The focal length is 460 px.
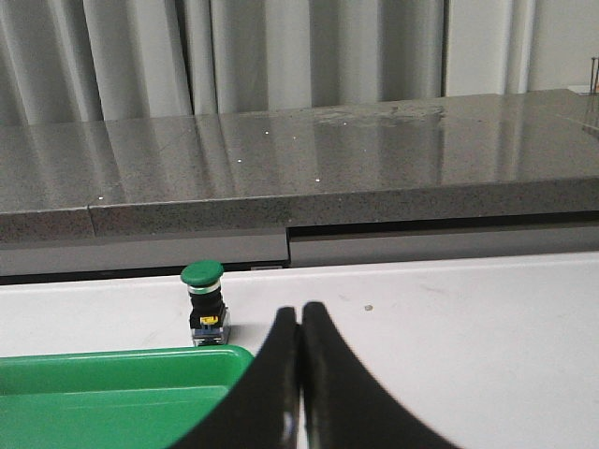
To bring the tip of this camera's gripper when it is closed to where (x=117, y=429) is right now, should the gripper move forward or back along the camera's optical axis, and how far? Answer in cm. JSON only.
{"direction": "forward", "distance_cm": 23.6}

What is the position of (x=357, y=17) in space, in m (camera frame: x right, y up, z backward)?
(0.137, 0.443, -1.047)

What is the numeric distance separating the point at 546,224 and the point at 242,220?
0.354m

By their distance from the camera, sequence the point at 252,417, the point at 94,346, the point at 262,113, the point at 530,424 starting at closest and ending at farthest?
the point at 252,417 → the point at 530,424 → the point at 94,346 → the point at 262,113

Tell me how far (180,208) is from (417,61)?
0.766 m

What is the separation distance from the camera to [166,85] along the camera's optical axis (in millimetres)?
1092

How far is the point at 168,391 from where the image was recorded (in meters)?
0.386

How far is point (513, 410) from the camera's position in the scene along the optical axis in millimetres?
343

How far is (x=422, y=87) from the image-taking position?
3.560 feet

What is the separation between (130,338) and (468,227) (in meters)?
0.394

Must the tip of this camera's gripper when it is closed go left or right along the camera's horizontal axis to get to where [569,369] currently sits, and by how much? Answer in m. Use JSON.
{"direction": "right", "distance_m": 0.219}

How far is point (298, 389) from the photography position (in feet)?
0.263

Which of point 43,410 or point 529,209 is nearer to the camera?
point 43,410

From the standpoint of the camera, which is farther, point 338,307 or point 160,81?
point 160,81

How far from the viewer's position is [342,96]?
113.1 centimetres

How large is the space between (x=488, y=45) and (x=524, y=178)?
639 mm

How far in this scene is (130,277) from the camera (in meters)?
0.585

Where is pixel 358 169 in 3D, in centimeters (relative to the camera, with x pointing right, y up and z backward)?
(8.1, 5.7, -59.9)

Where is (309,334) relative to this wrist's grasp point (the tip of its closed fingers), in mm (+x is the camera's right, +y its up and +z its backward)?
(0, 7, 21)

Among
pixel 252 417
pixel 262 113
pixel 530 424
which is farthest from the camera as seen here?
pixel 262 113

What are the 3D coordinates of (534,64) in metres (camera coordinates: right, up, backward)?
(0.532, 0.334, -1.039)

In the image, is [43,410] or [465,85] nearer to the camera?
[43,410]

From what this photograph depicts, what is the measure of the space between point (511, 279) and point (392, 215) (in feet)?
0.475

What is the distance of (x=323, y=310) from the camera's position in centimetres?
10.7

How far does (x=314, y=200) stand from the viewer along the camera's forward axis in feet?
1.713

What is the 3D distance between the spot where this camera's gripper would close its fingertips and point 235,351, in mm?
287

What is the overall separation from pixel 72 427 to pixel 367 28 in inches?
37.70
